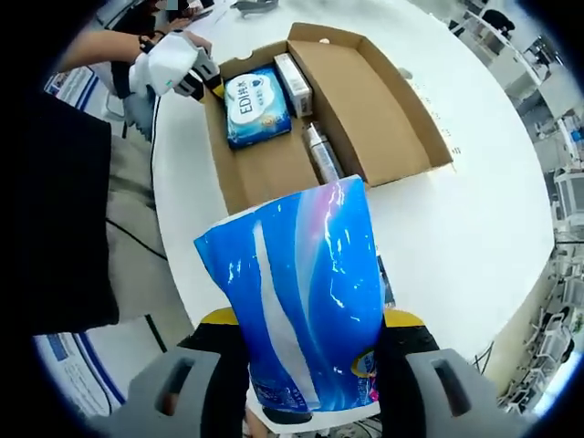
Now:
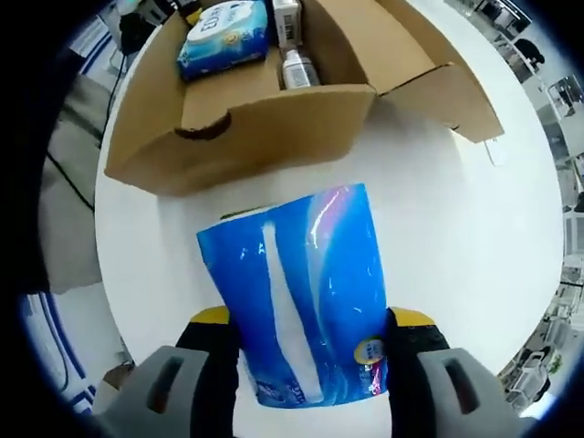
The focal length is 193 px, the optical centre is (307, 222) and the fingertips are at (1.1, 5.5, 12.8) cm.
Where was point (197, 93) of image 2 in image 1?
[245, 159]
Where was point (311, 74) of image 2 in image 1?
[330, 151]
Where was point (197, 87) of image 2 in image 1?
[243, 153]
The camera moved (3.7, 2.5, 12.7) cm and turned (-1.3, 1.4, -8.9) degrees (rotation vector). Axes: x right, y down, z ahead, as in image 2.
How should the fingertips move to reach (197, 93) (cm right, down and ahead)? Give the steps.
Match in image 1: (245, 159)
Lens distortion: too large to triangulate
Estimated depth ~ 15.2 cm
Right of the camera ~ -12.2 cm
Down from the camera ~ -14.4 cm
From the fingertips = (right, down, depth) - fingertips = (-12.2, -14.4, 15.2) - (1.1, 5.5, 12.8) = (-13.3, -19.9, 2.4) cm
Between the fingers? no
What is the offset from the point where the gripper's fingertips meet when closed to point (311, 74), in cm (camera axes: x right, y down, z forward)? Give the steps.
Match in image 1: (330, 151)
Lens distortion: too large to triangulate
Estimated depth ~ 12.5 cm
Right of the camera ~ 0.3 cm
Down from the camera ~ -12.4 cm
From the fingertips = (right, down, depth) - fingertips = (0.3, -12.4, 12.5) - (1.1, 5.5, 12.8) = (-0.8, -17.9, -0.3) cm
Between the fingers? no
